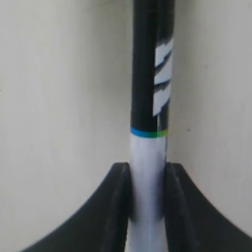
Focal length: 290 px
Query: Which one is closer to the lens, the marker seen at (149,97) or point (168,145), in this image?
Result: the marker seen at (149,97)
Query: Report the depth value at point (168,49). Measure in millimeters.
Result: 93 millimeters
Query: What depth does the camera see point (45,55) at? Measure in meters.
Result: 0.170 meters
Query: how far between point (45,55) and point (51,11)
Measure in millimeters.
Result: 24 millimeters
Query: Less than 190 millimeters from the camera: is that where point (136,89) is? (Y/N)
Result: Y
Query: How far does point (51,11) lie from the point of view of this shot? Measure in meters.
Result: 0.162 meters
